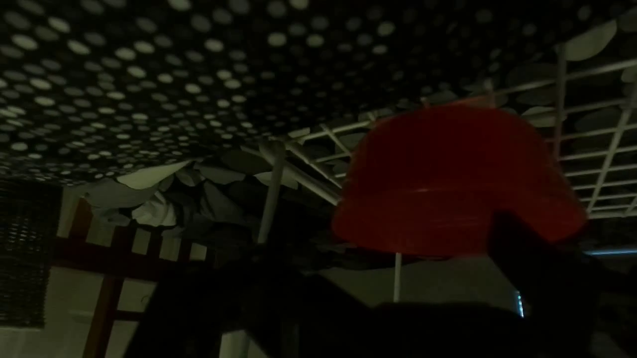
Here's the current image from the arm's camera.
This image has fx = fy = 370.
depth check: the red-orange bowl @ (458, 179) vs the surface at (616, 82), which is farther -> the surface at (616, 82)
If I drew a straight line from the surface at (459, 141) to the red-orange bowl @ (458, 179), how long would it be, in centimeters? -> 1.4 cm
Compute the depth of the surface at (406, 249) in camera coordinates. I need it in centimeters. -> 21.2 cm
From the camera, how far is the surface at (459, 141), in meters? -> 0.118 m
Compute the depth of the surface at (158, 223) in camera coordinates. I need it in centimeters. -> 62.7 cm
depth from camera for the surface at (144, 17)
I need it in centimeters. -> 8.1 cm
